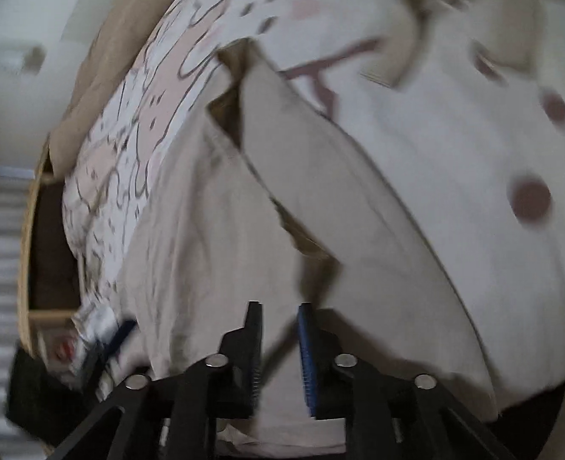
Q1. Give me the difference in range between the point at x=190, y=263 and the point at x=399, y=229, the first being farther. Measure in cm.
A1. 12.1 cm.

Q2. Who is nearer to the camera, the point at x=293, y=237 or the point at x=349, y=238?
A2. The point at x=349, y=238.

Q3. Need depth of the point at x=445, y=66 from the camera. Measure in cm.
A3. 9.7 cm.

Q4. which of the point at x=292, y=101 and the point at x=134, y=52 does the camera see from farther away
A4. The point at x=134, y=52.

Q5. What distance separates the point at x=190, y=263 from the point at x=399, y=229? Measure in cm.
A5. 18.6 cm.

Q6. What distance separates the point at x=445, y=66 from the point at x=293, y=237? Measure in cm.
A6. 13.0 cm.

